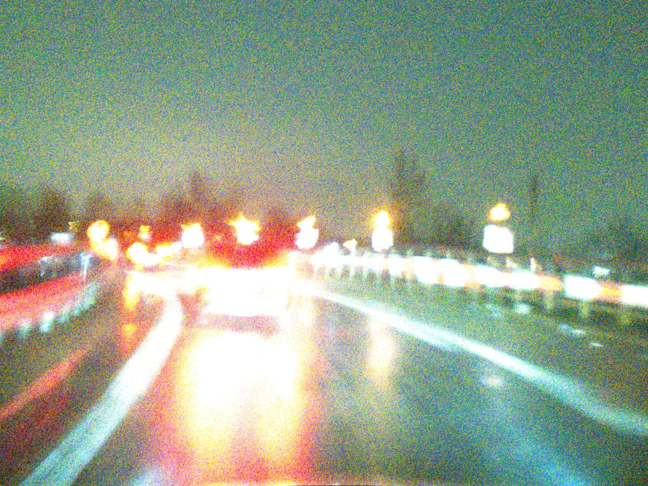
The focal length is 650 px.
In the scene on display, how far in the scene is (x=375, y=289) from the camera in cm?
2447

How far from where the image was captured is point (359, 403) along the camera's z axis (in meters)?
6.99

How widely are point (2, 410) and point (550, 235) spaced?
13.6 m

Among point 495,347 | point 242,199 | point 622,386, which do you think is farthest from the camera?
point 242,199

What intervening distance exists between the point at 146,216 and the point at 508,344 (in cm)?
4432

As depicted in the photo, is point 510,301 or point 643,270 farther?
point 510,301

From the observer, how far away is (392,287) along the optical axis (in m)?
24.4

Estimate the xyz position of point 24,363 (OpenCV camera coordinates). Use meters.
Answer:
(-3.67, 1.40, 8.08)

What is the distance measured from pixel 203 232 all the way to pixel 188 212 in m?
1.70

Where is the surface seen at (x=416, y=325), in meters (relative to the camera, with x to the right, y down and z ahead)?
(1.94, 1.64, 13.74)

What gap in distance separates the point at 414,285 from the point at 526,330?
8191 millimetres

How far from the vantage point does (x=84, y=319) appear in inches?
506

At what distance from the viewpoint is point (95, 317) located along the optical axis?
43.7ft

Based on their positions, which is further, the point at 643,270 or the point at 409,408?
the point at 643,270

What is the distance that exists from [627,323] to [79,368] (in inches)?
354

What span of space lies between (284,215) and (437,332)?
1970 centimetres

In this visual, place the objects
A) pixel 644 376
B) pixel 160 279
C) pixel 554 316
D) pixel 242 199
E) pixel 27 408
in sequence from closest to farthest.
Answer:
pixel 27 408 < pixel 644 376 < pixel 554 316 < pixel 160 279 < pixel 242 199

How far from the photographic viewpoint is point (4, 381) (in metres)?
7.25

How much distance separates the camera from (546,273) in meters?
14.3

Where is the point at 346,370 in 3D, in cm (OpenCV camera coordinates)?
(30, 158, 854)

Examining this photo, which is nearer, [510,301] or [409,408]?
[409,408]

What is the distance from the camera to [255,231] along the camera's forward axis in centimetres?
3918

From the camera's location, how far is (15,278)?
25.4ft
